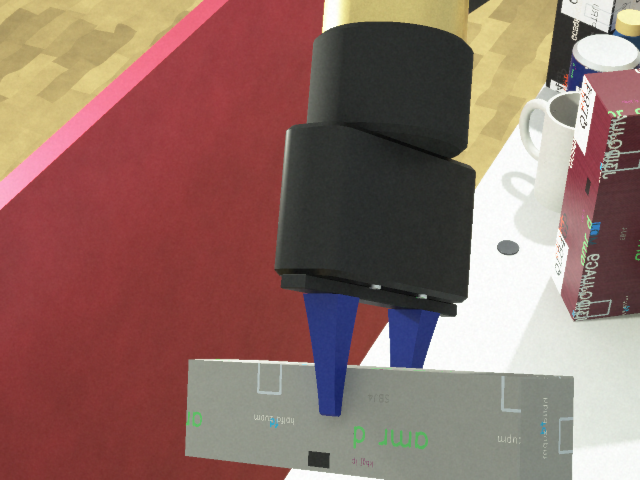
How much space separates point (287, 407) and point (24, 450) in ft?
1.91

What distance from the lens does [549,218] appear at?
1.27 meters

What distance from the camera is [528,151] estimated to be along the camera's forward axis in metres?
1.30

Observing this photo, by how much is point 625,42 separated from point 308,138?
2.678 ft

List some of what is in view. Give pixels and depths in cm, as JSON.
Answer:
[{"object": "coin", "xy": [508, 247], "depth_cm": 123.0}]

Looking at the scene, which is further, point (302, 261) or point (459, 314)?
point (459, 314)

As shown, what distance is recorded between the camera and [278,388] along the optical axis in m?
0.57

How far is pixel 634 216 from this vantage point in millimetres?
1087

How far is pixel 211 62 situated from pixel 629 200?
394mm

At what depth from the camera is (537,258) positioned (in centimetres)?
122.1

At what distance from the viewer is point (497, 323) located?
1154mm

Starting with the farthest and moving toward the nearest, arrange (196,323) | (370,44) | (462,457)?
(196,323) → (370,44) → (462,457)

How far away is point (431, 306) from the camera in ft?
1.95

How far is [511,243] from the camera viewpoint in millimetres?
1234

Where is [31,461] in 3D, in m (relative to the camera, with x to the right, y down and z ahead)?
(-0.244, 0.188, 1.109)

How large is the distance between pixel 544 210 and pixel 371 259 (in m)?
0.76

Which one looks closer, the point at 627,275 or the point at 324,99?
the point at 324,99

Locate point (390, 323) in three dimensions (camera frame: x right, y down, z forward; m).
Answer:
(0.032, 0.038, 0.594)
